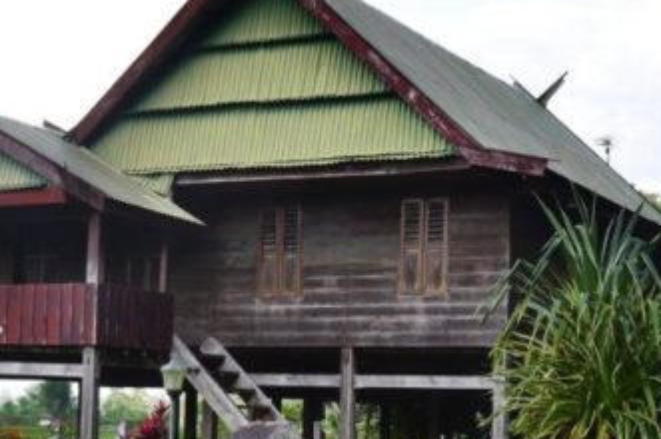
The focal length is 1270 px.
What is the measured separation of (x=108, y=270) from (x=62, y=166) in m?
3.19

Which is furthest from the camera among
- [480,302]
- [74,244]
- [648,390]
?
[74,244]

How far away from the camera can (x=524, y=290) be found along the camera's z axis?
15569mm

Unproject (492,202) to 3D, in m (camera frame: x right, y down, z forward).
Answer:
(2.12, -0.22, 16.58)

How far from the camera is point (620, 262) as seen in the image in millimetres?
12255

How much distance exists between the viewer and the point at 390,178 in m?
16.9

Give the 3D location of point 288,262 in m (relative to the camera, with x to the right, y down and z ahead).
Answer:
(-0.59, 0.62, 18.14)

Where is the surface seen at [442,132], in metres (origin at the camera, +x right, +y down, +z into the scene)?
(1.41, -1.09, 15.98)

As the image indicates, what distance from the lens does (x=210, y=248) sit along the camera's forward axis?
1873cm

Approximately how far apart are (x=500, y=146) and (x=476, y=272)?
5.52 feet

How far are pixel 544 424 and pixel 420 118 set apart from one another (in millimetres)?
6384

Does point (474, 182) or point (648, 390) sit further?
point (474, 182)

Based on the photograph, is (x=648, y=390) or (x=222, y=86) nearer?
(x=648, y=390)

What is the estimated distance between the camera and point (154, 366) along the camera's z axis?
1773 cm

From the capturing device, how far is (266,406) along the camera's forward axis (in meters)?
16.5

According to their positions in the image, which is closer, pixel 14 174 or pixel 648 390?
pixel 648 390

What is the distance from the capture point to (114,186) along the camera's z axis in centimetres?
1727

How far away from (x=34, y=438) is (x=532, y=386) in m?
4.49

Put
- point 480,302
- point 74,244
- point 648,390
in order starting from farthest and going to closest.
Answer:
1. point 74,244
2. point 480,302
3. point 648,390

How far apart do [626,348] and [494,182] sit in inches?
224

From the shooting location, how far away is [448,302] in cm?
1667

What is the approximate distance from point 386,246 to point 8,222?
607cm

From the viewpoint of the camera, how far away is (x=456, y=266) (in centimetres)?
1665
